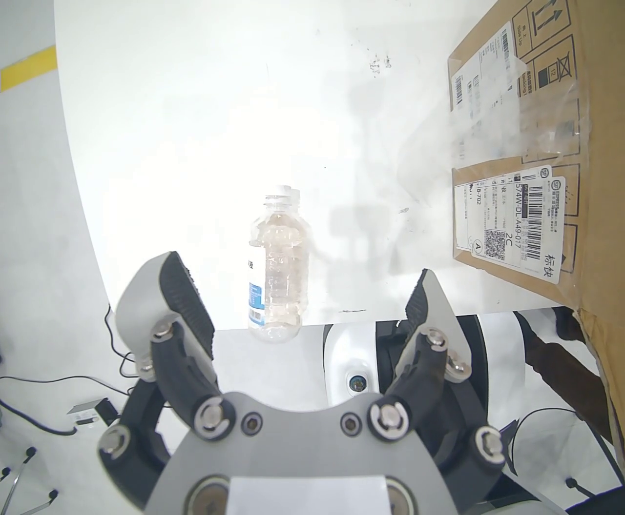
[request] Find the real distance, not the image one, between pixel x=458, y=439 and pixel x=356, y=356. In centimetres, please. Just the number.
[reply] 60.7
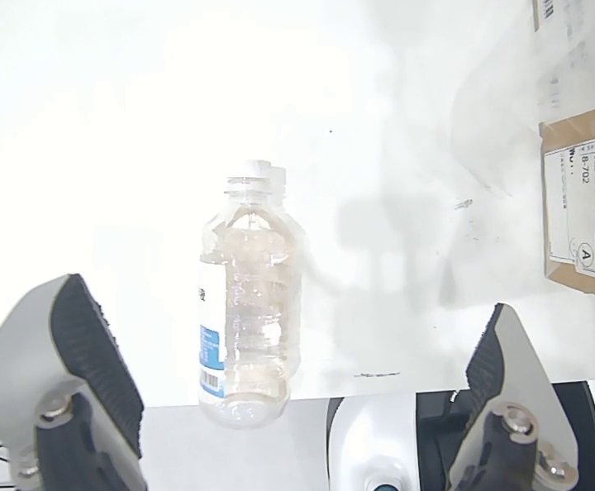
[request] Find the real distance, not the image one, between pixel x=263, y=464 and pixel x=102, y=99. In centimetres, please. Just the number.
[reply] 98.2
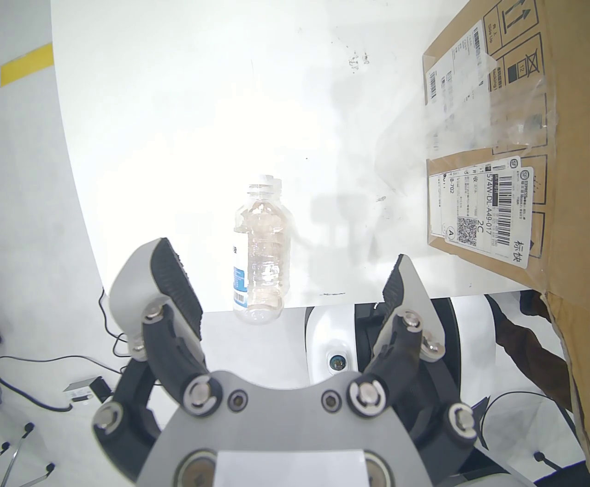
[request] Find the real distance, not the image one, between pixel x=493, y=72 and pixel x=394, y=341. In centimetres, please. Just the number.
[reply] 22.8
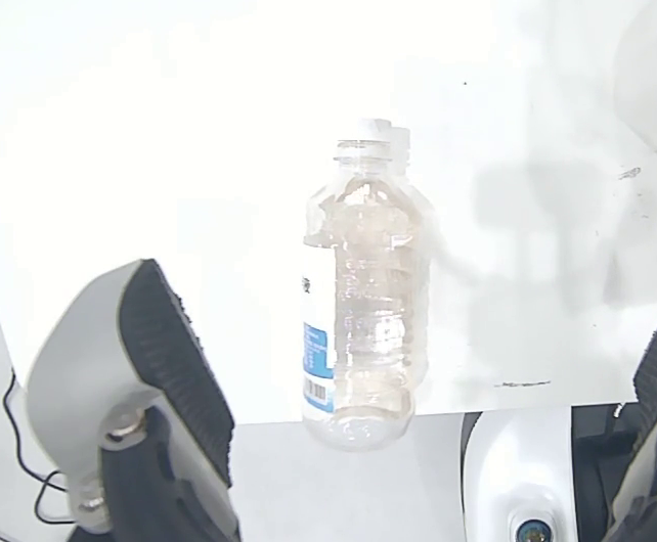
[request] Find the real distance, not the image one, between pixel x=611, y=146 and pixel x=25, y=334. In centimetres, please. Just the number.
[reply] 42.0
